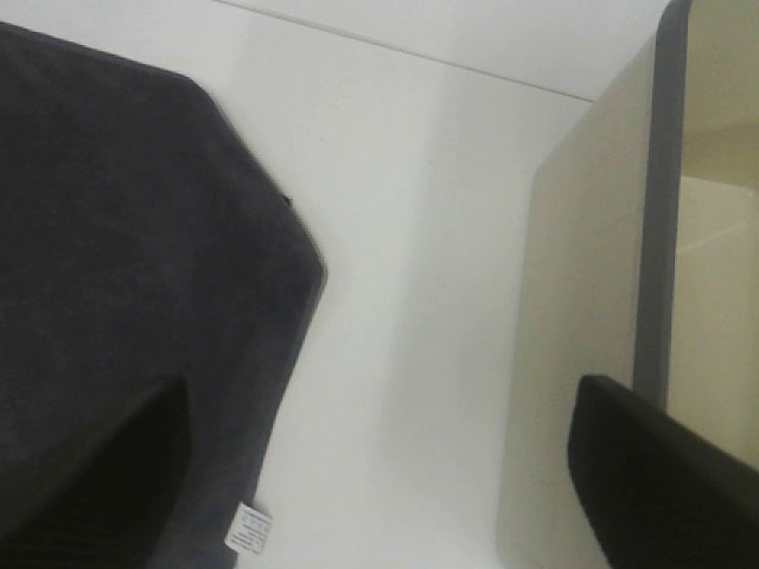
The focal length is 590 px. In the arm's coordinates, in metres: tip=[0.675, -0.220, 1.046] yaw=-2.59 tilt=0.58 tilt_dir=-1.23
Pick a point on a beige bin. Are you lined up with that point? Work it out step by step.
Beige bin: pixel (593, 332)
Spot straight below the gripper: (313, 393)
Gap right in the picture: about 0.130 m
Gap up in the picture: about 0.032 m
Picture right, in the arm's axes = (cos(yaw), sin(yaw)) = (cos(-2.59), sin(-2.59)) = (-0.852, -0.524)
Picture up, in the arm's axes = (-sin(yaw), cos(yaw)) = (0.524, -0.852)
Move = gap right * picture right + gap up * picture up = 0.130 * (-0.852, -0.524) + 0.032 * (0.524, -0.852) = (-0.094, -0.095) m
Target = tip + move = (0.675, -0.220) + (-0.094, -0.095) = (0.581, -0.315) m
Length of the move = sqrt((-0.094)^2 + (-0.095)^2) = 0.134 m
Lined up (within 0.02 m)? 0.134 >= 0.02, so no
